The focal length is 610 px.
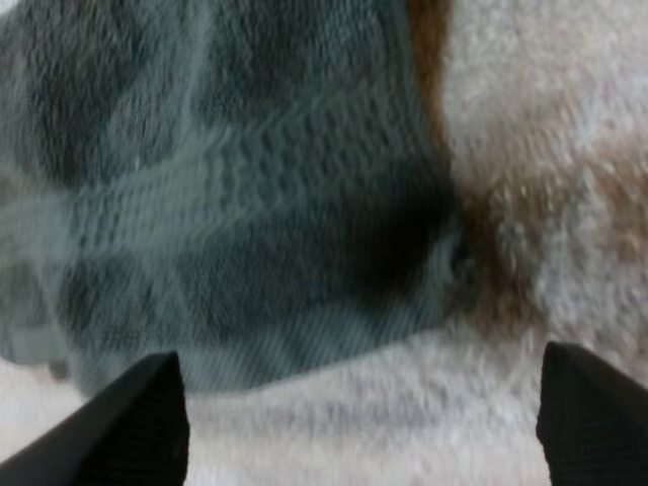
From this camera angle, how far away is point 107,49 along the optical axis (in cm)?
15.2

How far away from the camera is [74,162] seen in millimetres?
167

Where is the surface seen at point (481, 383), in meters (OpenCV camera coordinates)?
(0.039, 0.034, 0.163)

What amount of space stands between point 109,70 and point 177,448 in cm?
10.3

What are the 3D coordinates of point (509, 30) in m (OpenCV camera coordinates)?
(0.041, -0.050, 0.141)

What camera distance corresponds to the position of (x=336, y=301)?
15.6cm

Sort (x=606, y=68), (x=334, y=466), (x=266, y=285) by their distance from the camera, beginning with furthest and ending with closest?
(x=334, y=466) → (x=266, y=285) → (x=606, y=68)

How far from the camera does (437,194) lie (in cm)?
14.8

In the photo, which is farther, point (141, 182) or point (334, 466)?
point (334, 466)

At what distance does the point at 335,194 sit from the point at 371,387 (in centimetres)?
6.8

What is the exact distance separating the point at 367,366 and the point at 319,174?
0.067m

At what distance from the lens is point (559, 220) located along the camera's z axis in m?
0.142

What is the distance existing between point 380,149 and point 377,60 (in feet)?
0.064

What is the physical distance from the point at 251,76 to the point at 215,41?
0.013 meters

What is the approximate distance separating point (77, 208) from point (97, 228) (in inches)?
0.40

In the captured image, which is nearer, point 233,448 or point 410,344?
point 410,344

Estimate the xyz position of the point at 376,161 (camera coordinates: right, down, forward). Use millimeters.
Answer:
(10, -21, 143)

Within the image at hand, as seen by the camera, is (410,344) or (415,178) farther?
(410,344)

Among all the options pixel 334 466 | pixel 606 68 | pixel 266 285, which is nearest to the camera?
pixel 606 68

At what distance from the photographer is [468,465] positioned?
17.0cm

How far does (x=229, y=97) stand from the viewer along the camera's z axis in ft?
0.487

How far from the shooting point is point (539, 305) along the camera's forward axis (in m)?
0.148

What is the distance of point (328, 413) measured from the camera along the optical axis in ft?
0.652
